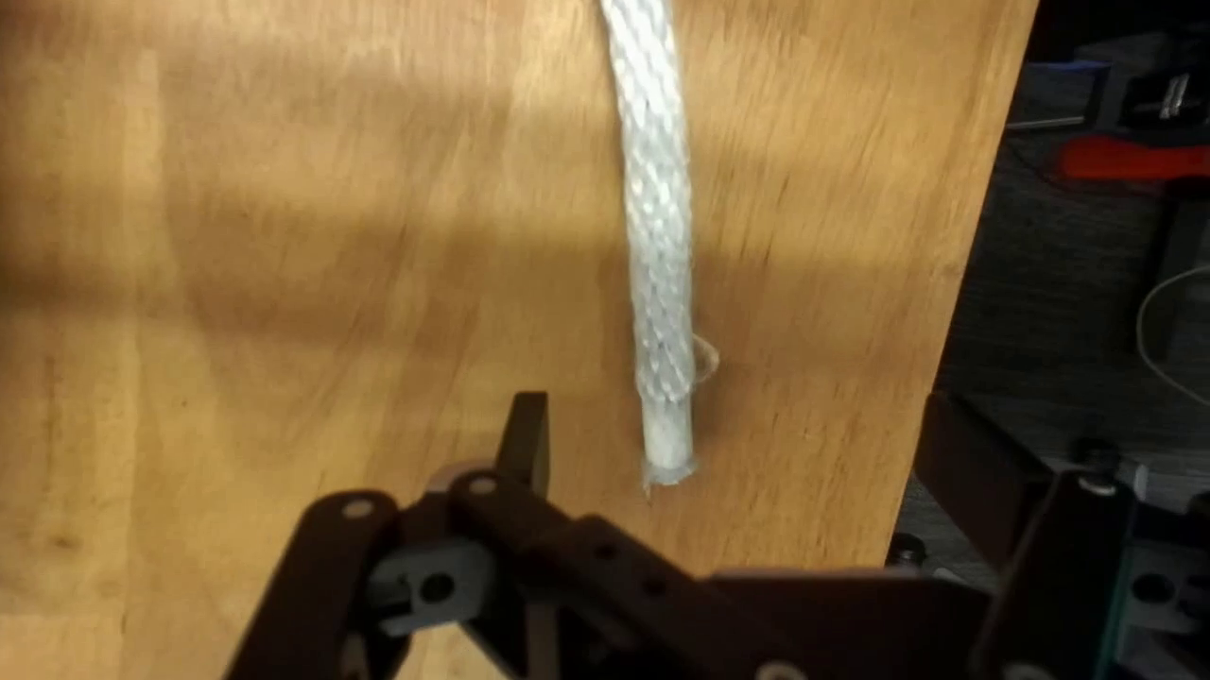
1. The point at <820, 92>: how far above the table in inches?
0.0
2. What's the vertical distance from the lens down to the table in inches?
7.2
